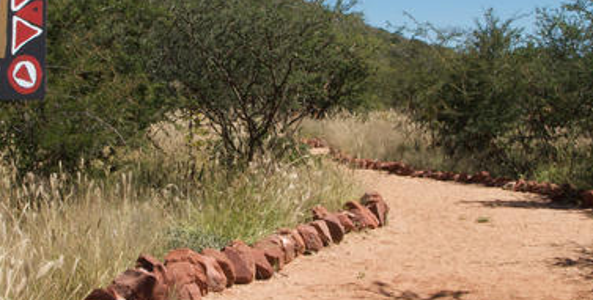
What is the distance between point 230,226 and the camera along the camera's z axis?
7695 mm

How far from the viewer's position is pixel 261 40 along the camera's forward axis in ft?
31.0

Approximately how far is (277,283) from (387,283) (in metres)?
0.96

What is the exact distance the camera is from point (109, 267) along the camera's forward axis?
553 cm

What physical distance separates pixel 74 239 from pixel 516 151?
38.2ft

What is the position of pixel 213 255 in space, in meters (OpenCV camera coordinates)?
(-0.67, 0.84, 6.69)

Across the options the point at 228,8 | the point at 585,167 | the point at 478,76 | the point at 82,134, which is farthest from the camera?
the point at 478,76

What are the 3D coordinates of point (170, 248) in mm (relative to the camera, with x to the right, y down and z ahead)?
(-1035, 810, 6848)

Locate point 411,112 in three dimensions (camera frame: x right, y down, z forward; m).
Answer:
(2.60, -0.87, 19.14)

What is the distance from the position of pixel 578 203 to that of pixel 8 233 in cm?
868

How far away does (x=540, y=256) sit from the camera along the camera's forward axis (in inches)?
327

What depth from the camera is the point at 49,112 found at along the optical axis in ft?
25.2

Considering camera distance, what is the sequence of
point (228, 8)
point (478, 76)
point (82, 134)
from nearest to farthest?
point (82, 134), point (228, 8), point (478, 76)

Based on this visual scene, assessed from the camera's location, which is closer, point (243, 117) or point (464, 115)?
point (243, 117)

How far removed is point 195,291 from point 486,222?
17.1 feet

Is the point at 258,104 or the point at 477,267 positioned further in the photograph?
the point at 258,104

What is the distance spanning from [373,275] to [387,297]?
0.69m

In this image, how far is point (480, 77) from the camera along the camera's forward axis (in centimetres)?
1600

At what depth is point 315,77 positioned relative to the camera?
11.1 m

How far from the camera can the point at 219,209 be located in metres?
8.02

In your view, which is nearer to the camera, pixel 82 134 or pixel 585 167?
pixel 82 134

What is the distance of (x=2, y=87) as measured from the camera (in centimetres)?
299

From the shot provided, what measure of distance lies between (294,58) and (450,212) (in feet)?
10.3
